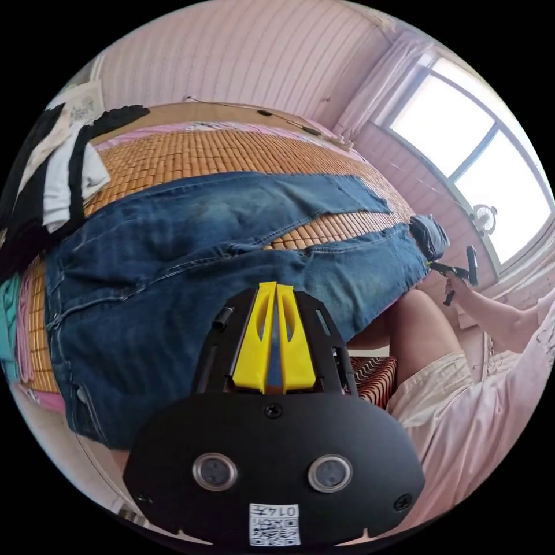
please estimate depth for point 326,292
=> The camera is 386 mm from point 326,292.
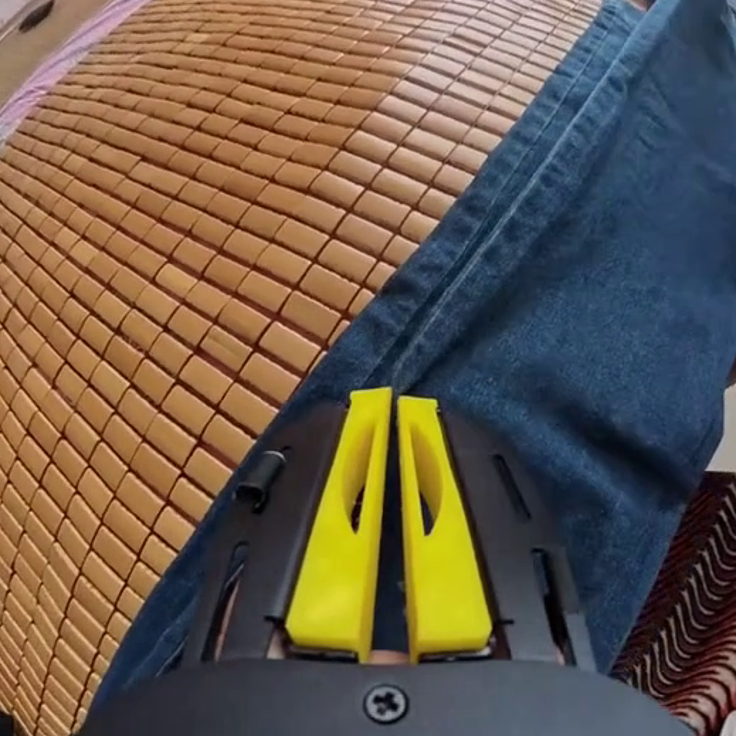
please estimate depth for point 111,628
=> The camera is 302 mm from point 111,628.
